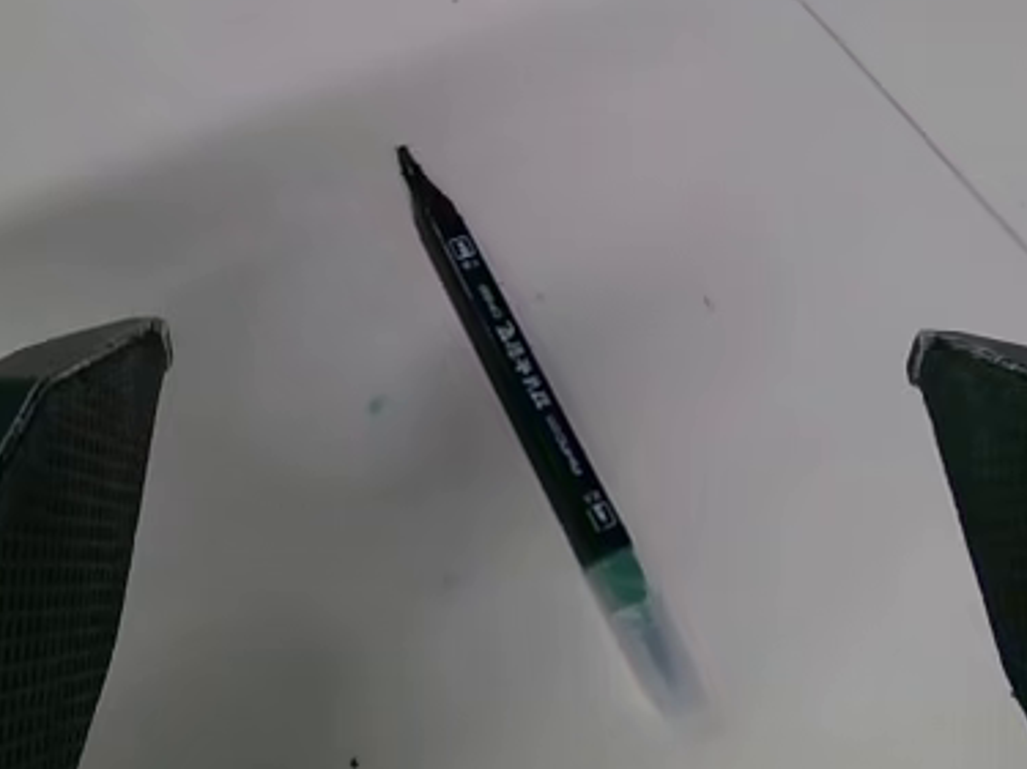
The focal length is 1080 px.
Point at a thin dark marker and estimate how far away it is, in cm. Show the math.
Location: (521, 392)
Edge pixels: (409, 148), (678, 702)
Size in pixels = sqrt((678 - 409)**2 + (702 - 148)**2) = 616 px
Physical size ~ 13.9 cm
Distance from the camera = focal length * physical size / size in pixels = 1080 * 13.9 / 616 = 24.4 cm
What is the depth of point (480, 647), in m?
0.212
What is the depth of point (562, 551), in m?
0.228
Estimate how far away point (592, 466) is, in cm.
24.0
